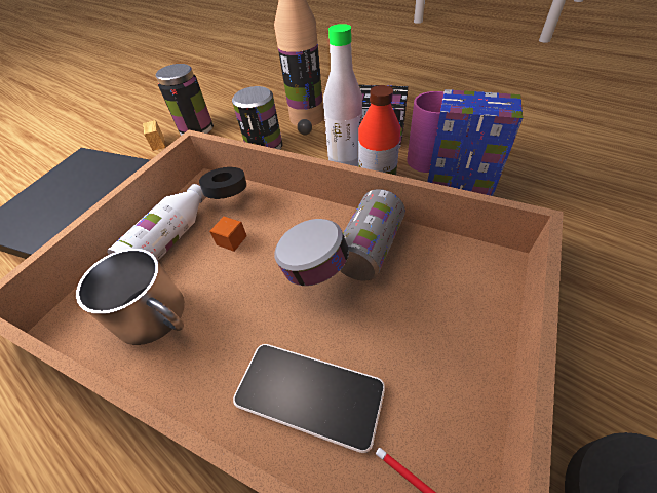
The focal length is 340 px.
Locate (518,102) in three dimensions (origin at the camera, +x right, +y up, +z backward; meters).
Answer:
(0.251, 0.190, -0.451)

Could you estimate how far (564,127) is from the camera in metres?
0.666

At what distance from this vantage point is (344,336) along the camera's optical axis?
0.414 metres

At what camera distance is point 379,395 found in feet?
1.179

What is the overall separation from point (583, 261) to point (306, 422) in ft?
1.368

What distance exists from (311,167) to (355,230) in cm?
15.4

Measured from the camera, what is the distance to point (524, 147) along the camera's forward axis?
0.635m

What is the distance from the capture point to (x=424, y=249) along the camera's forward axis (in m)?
0.493

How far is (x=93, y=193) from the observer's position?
0.598 m

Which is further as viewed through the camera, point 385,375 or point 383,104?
point 383,104

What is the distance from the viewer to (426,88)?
80.8 centimetres

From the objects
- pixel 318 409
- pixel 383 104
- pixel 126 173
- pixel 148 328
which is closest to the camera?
pixel 318 409

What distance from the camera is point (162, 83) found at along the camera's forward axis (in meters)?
0.649

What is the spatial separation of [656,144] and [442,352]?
1.943 ft

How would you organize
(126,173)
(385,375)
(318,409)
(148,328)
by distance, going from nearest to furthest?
1. (318,409)
2. (385,375)
3. (148,328)
4. (126,173)

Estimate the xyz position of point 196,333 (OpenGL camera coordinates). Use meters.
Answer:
(-0.166, -0.109, -0.431)

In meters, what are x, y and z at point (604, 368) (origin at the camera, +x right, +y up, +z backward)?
(0.300, -0.132, -0.372)

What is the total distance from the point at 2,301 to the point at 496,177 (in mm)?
667

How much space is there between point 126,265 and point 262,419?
0.259m

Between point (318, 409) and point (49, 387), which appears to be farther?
point (49, 387)

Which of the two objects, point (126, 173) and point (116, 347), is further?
point (126, 173)

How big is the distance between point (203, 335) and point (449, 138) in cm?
41.9

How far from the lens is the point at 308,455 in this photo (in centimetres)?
33.6
